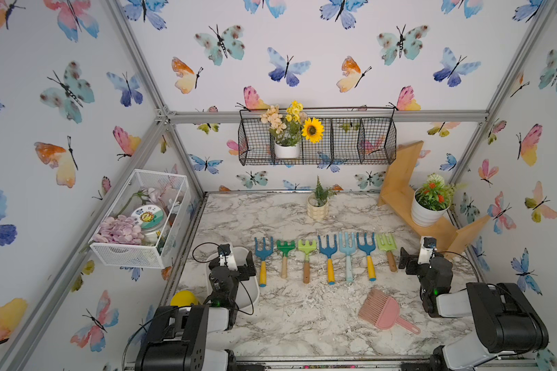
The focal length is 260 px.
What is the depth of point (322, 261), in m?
1.01
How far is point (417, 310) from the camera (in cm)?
88.3
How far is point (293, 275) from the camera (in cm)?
96.8
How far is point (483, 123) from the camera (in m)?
0.96
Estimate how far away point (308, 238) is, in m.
1.08
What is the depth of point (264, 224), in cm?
111.4
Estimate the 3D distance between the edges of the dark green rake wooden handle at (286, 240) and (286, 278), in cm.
15.3
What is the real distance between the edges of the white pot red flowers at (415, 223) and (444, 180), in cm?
18.3
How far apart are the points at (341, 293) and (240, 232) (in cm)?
48.9
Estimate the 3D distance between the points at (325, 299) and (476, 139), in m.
0.85
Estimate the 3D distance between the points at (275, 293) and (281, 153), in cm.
50.3
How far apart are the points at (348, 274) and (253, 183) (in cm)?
62.9
